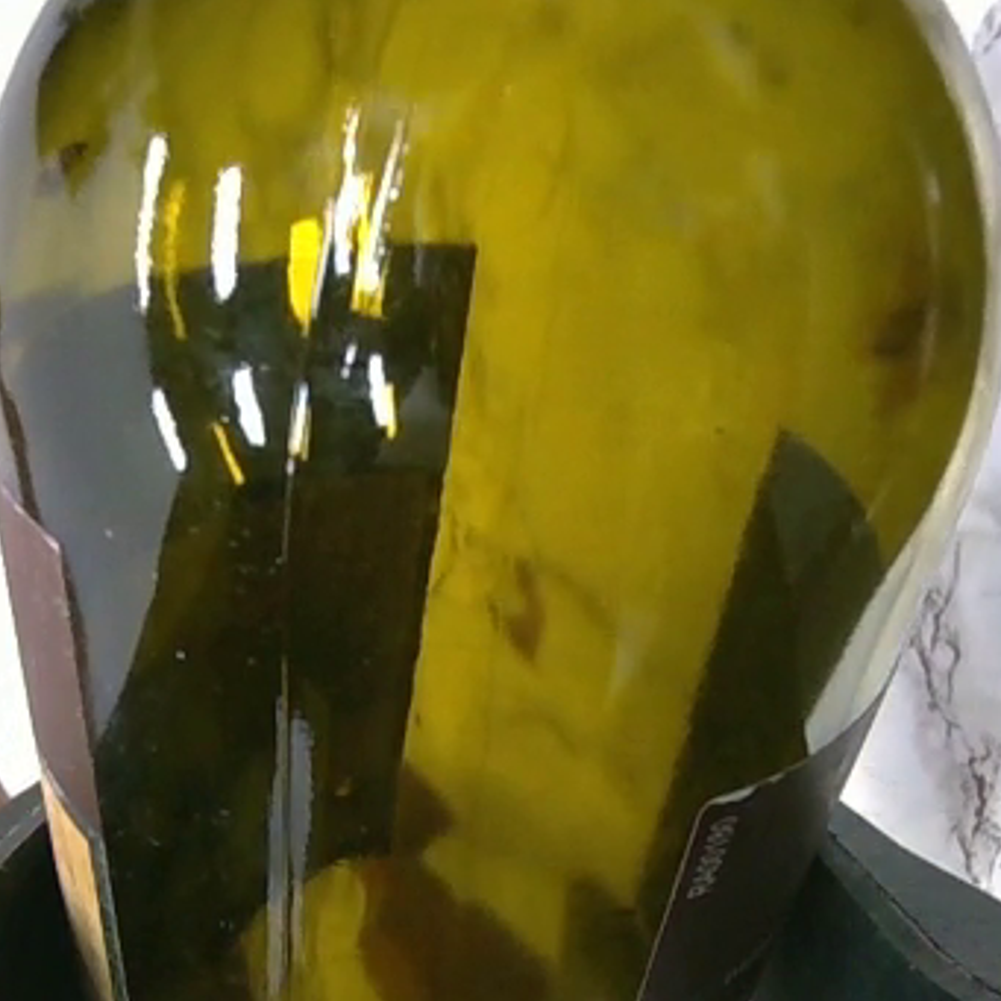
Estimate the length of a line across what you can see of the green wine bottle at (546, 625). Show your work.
Physical span ≈ 6.0 cm
Opposite edges: (19, 625), (908, 625)
Apparent span = 908 − 19 = 889 px
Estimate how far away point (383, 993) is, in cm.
8.1
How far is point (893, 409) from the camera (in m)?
0.07
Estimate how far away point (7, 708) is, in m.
0.50
